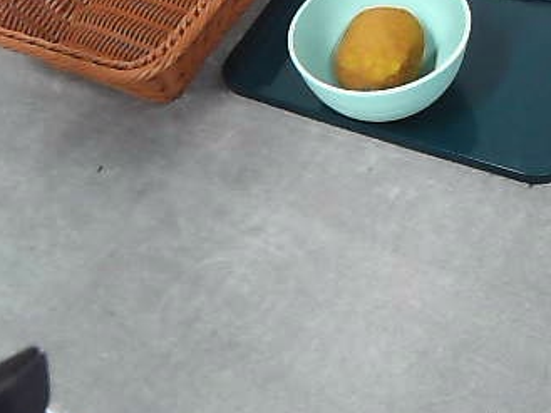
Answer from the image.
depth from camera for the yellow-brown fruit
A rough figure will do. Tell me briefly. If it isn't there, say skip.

Its depth is about 19 in.

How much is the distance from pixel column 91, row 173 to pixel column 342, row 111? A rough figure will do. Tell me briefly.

Approximately 7 in.

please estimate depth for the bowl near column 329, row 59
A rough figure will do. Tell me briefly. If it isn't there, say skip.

Around 21 in.

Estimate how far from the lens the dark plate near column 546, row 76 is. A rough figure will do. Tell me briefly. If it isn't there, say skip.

20 in, roughly.

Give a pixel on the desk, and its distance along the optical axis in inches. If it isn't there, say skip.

column 446, row 326, 17 in

